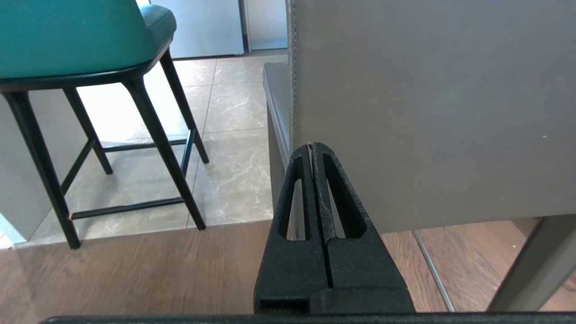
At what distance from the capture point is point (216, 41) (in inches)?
86.00

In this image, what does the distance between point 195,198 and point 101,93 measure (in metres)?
1.241

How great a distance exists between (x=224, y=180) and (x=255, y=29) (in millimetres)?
1562

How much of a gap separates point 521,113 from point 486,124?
0.039 meters

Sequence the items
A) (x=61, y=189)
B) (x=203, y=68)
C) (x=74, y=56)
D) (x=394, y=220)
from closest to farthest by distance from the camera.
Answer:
(x=394, y=220) → (x=74, y=56) → (x=61, y=189) → (x=203, y=68)

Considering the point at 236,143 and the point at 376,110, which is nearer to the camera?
the point at 376,110

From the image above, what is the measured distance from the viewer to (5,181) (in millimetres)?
862

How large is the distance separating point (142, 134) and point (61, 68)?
2.900 feet

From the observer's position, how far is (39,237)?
935 mm

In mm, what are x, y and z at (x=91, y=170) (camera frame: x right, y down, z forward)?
(-831, 29, 1200)

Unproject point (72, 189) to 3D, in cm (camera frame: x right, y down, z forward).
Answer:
(-84.4, 10.0, 111.0)

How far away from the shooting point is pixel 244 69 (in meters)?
2.075

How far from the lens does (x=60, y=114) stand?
1124mm

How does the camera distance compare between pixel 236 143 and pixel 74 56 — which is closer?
pixel 74 56

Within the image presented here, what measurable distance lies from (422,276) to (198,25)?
2.127m

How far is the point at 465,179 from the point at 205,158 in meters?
1.087

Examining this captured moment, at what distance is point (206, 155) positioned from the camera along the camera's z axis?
1212 millimetres

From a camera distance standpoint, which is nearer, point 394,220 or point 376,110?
point 376,110

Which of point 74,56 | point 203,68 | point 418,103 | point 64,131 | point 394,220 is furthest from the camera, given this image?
point 203,68

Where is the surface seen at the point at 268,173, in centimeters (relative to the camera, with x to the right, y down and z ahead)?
(-8.6, 4.1, 117.8)

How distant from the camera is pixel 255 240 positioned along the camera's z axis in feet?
3.036

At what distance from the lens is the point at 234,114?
5.112 ft

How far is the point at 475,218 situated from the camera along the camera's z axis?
0.968 feet
